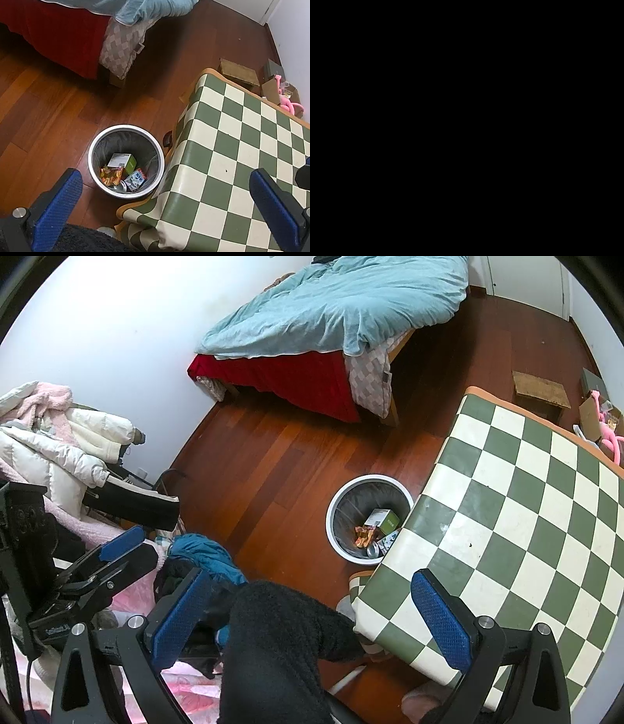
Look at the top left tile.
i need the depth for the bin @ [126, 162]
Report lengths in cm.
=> roughly 72.6 centimetres
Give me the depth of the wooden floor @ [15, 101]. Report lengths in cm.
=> roughly 87.4 centimetres
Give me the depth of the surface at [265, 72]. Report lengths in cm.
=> roughly 154.3 centimetres
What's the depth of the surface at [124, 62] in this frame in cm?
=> roughly 83.5 centimetres
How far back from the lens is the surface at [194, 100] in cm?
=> roughly 62.3 centimetres
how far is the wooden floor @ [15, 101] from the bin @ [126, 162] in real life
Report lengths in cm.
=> roughly 69.5 centimetres
